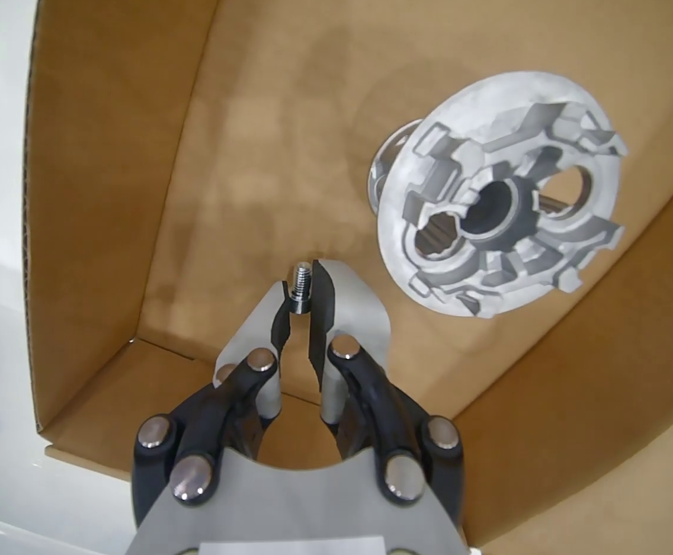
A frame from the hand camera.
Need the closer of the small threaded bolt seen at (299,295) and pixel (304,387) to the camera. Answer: the small threaded bolt seen at (299,295)
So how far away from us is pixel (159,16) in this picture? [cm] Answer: 6.3 centimetres
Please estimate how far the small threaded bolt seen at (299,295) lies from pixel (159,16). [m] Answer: 0.102 metres
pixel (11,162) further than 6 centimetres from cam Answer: yes
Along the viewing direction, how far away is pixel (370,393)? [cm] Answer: 7.6 centimetres
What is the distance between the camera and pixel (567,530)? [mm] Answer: 134 millimetres
